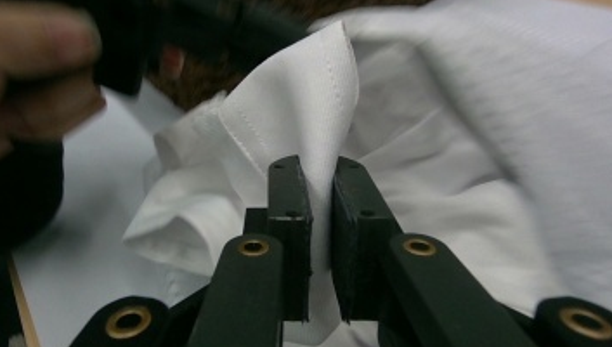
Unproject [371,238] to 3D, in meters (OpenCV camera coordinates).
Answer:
(0.013, 0.013, 0.078)

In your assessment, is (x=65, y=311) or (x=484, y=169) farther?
(x=484, y=169)

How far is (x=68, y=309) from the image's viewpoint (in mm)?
177

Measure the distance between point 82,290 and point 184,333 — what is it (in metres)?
0.16

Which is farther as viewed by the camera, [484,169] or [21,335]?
[484,169]

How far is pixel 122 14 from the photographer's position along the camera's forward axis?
0.394 feet

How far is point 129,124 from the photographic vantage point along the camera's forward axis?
0.28m

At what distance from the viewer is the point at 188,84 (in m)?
0.26

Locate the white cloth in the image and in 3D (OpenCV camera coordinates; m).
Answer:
(295, 103), at (-0.003, -0.022, 0.117)

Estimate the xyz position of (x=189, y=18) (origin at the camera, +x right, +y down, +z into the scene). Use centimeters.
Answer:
(-3.9, -5.2, 12.2)

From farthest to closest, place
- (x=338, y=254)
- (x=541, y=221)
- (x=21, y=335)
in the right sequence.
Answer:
1. (x=541, y=221)
2. (x=21, y=335)
3. (x=338, y=254)

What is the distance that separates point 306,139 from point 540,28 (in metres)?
0.32

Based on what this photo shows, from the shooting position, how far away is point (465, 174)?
221 millimetres

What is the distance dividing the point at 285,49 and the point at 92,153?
208 mm

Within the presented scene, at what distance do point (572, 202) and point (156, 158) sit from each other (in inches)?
9.62

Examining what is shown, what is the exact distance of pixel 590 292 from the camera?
0.17 meters

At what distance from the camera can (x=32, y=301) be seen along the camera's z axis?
0.595ft

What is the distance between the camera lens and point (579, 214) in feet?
0.66
